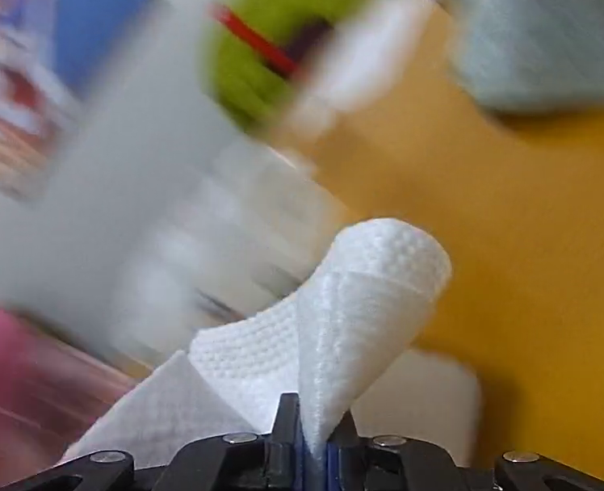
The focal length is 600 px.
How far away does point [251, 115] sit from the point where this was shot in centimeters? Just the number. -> 148.8
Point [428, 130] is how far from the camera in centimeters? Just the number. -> 35.9
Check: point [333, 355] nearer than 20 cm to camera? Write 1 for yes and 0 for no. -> 1
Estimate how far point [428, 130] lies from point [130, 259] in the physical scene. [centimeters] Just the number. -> 149.3
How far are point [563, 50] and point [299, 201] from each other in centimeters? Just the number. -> 21.4
